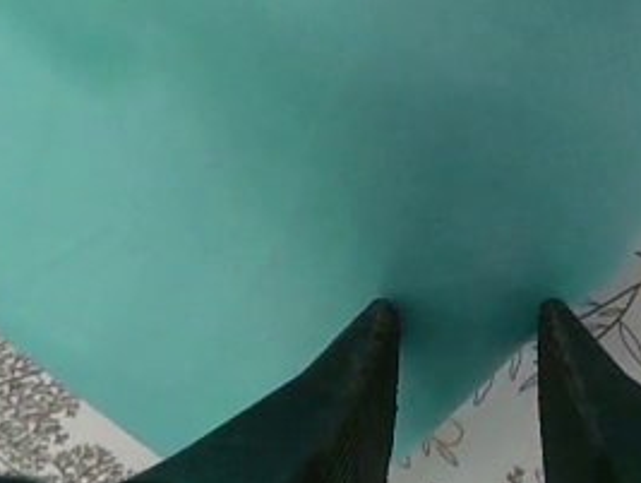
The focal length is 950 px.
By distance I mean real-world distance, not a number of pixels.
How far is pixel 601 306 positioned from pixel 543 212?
2.0 centimetres

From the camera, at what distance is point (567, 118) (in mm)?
160

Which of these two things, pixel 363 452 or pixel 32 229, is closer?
pixel 363 452

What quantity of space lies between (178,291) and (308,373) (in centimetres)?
8.7

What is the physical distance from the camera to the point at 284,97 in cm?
17.4

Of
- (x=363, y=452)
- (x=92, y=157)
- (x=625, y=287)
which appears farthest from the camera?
(x=92, y=157)

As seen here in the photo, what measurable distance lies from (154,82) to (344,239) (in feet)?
0.15

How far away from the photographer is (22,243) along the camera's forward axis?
0.20m

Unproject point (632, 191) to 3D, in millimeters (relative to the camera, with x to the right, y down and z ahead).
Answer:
(55, -9, 160)

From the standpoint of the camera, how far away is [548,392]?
0.416 ft

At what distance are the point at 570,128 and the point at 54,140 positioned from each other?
0.10 m

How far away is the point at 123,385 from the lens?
206mm

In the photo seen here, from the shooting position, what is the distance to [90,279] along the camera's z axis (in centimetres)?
20.0

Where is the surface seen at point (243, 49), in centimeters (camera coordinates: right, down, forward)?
(-1.3, -3.5, 17.3)

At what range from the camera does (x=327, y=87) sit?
0.17 meters

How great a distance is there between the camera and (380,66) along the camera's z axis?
16.6 cm

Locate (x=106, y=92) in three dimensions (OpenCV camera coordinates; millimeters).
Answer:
(-39, -28, 184)

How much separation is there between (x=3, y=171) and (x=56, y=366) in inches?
1.70

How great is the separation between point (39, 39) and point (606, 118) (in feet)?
0.34

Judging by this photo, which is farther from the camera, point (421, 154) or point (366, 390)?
point (421, 154)

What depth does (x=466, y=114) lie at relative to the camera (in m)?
0.17

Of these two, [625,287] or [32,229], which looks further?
[32,229]

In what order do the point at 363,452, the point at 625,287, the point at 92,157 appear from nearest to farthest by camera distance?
the point at 363,452, the point at 625,287, the point at 92,157
